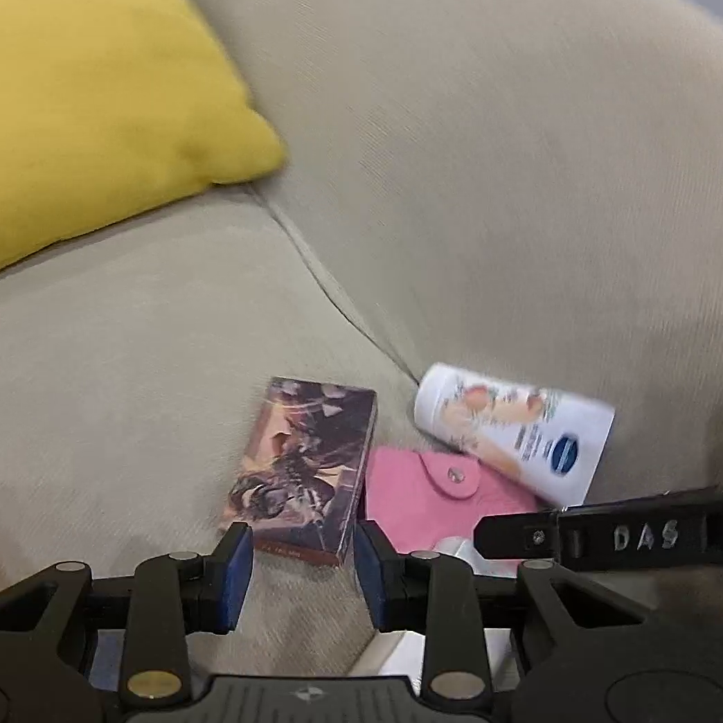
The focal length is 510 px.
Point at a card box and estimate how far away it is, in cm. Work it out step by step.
Position in the image: (305, 465)
Endpoints: (278, 554), (325, 383)
Size in pixels = √((325 − 278)² + (554 − 383)²) = 177 px
Actual size ≈ 8.7 cm
Distance from the camera = focal length × actual size ÷ size in pixels = 510 × 8.7 ÷ 177 = 25.1 cm
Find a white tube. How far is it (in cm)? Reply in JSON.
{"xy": [513, 434], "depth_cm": 24.6}
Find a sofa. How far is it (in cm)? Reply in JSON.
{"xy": [84, 393], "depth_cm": 27.0}
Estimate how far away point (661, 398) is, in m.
0.210
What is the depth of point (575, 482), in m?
0.222
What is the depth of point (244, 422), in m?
0.277
